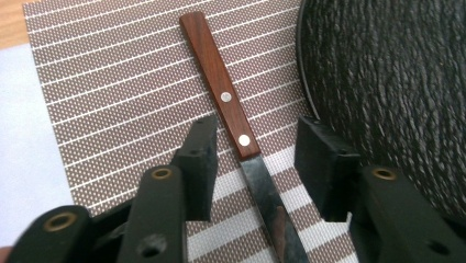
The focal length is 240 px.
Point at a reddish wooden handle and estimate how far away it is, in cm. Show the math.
Position in the image: (217, 82)
Edge pixels: (208, 90), (231, 80)
Span in the image = √((231 - 208)² + (90 - 80)²) = 25 px
True span ≈ 1.4 cm
Depth = focal length · true span / span in the image = 240 · 1.4 / 25 = 13.4 cm
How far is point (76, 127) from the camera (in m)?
0.135
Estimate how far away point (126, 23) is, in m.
0.153
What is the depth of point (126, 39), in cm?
15.0
